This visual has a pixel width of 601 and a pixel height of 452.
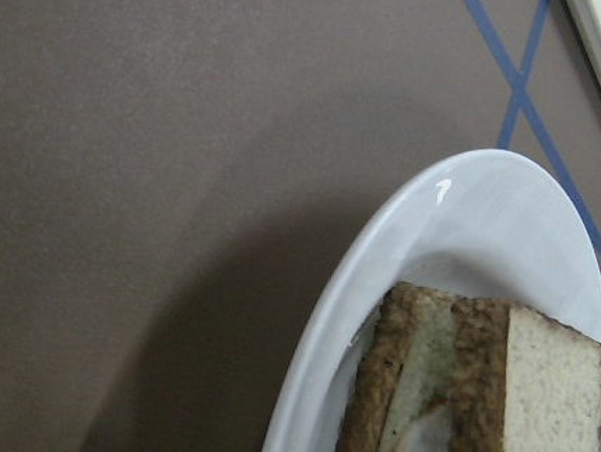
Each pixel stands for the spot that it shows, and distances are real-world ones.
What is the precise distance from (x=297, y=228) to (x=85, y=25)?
0.260 ft

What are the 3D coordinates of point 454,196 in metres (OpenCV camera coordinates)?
(0.047, -0.009, 0.198)

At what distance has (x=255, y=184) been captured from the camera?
0.18 meters

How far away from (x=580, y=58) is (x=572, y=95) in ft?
0.08

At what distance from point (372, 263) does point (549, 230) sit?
4.45 inches

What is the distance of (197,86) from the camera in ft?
0.53

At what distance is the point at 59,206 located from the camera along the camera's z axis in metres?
0.14

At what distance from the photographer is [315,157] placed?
7.68 inches

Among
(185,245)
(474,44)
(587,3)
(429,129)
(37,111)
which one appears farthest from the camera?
(587,3)

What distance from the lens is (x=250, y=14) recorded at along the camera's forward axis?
0.18 metres

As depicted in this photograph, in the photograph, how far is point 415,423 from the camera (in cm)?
17.5

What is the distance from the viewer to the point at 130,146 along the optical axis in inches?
5.83

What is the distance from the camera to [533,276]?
255 millimetres

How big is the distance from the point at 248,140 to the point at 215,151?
1.2cm

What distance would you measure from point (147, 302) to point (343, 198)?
78 millimetres

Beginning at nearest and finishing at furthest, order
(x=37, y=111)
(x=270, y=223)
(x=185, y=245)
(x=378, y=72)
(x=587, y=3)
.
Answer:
(x=37, y=111), (x=185, y=245), (x=270, y=223), (x=378, y=72), (x=587, y=3)

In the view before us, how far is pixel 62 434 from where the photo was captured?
13.5 cm

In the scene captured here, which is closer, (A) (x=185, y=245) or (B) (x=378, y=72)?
(A) (x=185, y=245)

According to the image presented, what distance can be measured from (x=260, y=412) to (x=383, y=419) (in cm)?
3.4

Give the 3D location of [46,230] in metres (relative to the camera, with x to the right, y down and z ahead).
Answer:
(-0.052, 0.001, 0.133)

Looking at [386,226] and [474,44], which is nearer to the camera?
[386,226]

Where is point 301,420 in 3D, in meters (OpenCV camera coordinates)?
(0.000, 0.043, 0.143)

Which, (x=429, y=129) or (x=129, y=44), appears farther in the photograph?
(x=429, y=129)
